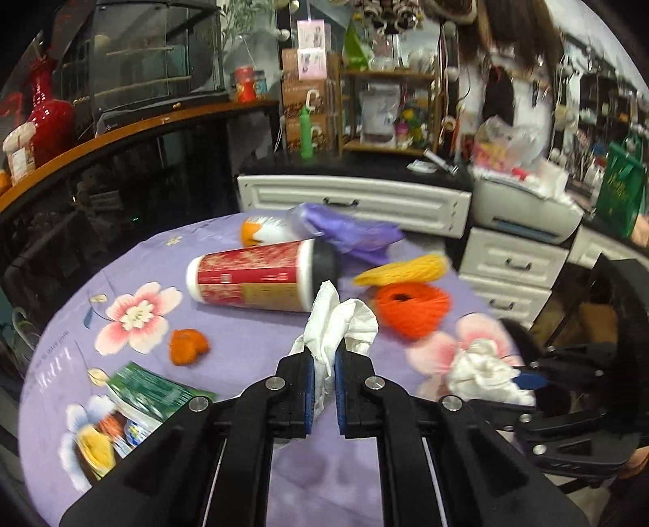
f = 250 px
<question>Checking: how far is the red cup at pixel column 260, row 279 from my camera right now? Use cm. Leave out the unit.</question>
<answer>25.0</answer>
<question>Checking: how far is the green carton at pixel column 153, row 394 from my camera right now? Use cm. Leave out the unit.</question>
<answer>14.7</answer>
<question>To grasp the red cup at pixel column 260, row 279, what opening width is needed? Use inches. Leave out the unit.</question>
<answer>2.8</answer>
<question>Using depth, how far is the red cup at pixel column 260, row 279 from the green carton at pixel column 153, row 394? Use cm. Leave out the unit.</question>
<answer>15.6</answer>
